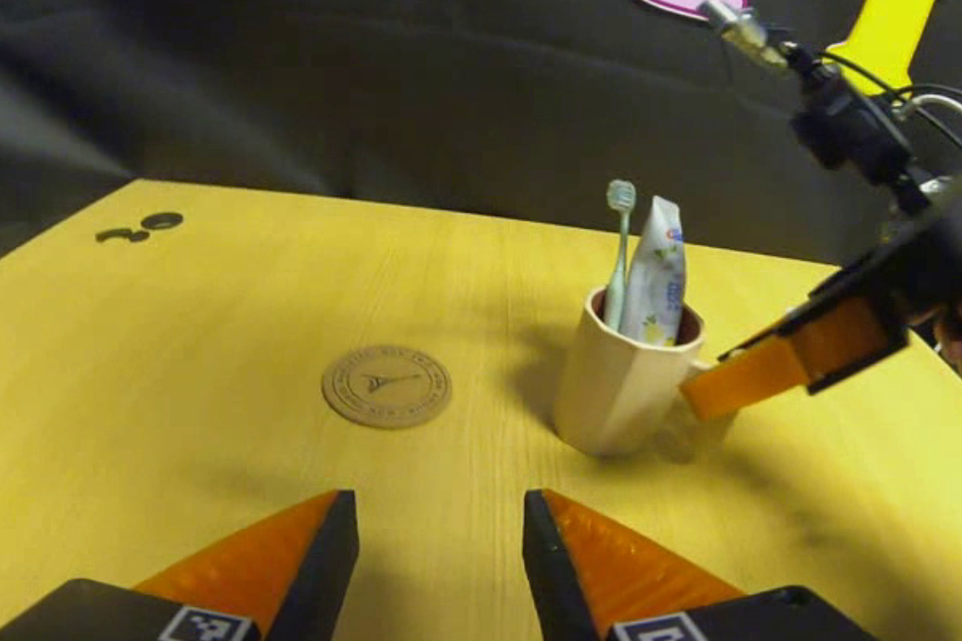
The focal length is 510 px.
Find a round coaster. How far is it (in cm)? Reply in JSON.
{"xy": [383, 382], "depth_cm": 34.8}
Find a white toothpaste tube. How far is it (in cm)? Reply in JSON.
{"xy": [654, 286], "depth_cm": 28.9}
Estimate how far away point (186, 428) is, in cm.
27.6
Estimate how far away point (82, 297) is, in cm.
38.0
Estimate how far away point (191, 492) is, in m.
0.23
